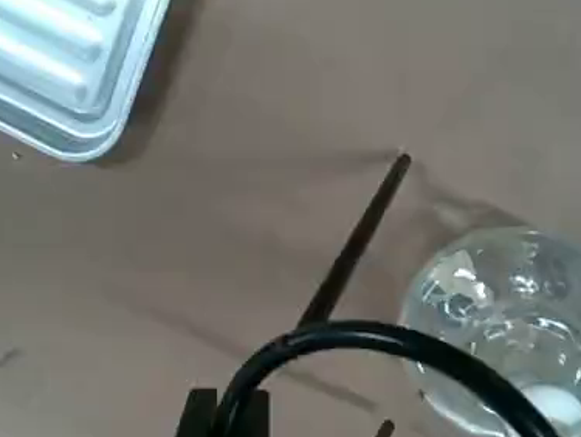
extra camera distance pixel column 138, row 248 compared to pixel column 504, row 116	4.6 centimetres
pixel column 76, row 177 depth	27.4 centimetres
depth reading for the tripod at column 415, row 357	12.4 centimetres
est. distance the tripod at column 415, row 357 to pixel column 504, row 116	13.8 centimetres
